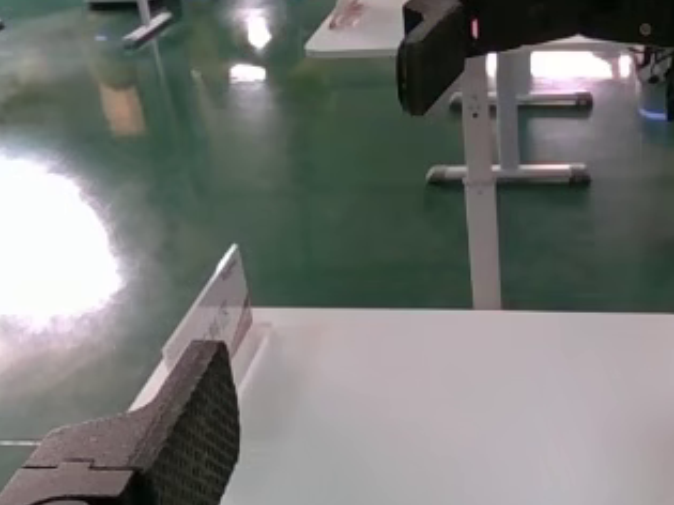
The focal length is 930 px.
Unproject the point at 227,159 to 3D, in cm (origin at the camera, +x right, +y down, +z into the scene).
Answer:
(-37.8, -33.1, 351.6)

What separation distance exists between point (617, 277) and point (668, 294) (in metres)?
0.155

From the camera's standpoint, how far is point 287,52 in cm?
454.2

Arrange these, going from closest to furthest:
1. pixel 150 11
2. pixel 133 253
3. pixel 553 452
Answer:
pixel 553 452
pixel 133 253
pixel 150 11

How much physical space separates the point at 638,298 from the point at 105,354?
4.605 feet

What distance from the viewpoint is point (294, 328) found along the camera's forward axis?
0.982 meters

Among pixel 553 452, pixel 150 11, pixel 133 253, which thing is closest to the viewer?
pixel 553 452

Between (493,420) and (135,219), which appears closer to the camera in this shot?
(493,420)

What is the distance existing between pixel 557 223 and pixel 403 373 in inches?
78.76

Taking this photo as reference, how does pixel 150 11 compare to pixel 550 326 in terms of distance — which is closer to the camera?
pixel 550 326

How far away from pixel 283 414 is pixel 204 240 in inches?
86.03

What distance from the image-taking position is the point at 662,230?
8.930 feet

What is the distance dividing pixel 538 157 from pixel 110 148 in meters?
1.596

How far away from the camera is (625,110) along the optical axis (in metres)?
3.579

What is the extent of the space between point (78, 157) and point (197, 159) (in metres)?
0.437

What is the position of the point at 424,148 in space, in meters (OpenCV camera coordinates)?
(0.342, -0.386, 3.539)

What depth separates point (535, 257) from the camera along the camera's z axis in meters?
2.621

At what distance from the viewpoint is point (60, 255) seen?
2.979 meters

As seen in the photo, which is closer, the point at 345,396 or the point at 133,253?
the point at 345,396

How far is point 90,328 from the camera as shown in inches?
103.24

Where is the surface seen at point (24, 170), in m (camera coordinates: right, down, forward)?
(-1.085, -0.282, 3.533)

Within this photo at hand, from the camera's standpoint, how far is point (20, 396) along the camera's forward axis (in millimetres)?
2380

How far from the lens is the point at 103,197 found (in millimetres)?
3314
